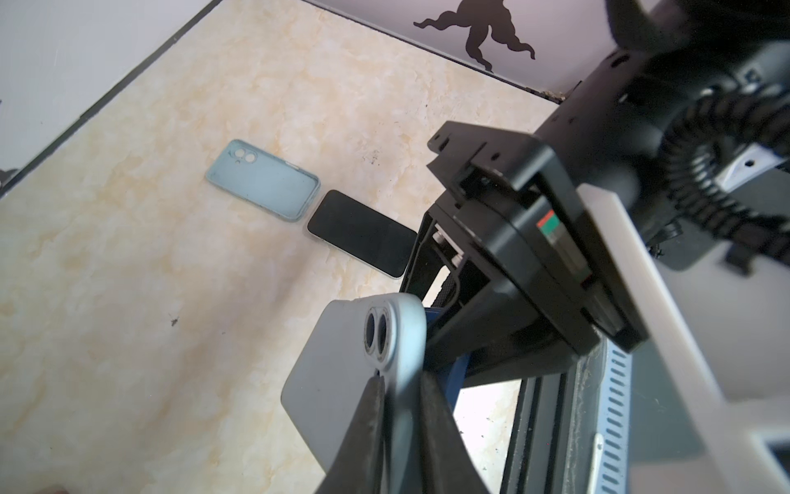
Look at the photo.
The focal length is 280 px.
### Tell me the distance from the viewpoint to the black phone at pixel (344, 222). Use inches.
Close to 15.2 inches.

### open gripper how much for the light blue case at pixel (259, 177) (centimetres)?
Somewhere near 7.5 centimetres.

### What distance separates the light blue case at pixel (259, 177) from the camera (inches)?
I'd estimate 15.9 inches.

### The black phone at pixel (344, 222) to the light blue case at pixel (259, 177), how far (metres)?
About 0.143 metres, straight-line.

